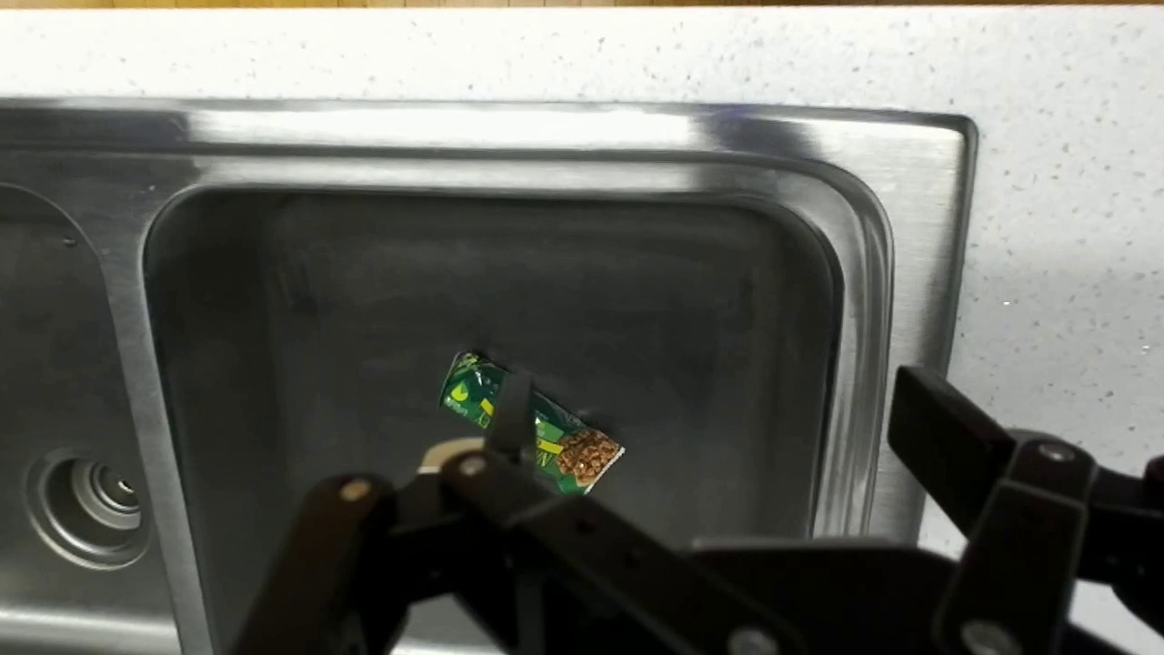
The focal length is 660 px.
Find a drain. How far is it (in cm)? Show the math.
Position in the image: (83, 498)
Edges: (69, 558), (103, 464)
Span in the image = √((103 - 69)² + (558 - 464)²) = 100 px
True span ≈ 9.1 cm
Distance from the camera = focal length · true span / span in the image = 660 · 9.1 / 100 = 60.1 cm
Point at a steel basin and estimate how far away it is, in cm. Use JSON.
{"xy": [693, 257], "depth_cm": 43.7}
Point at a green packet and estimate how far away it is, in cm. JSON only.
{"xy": [576, 451], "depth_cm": 47.7}
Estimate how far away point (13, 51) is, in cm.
32.1
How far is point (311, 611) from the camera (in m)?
0.081
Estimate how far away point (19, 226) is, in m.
0.482
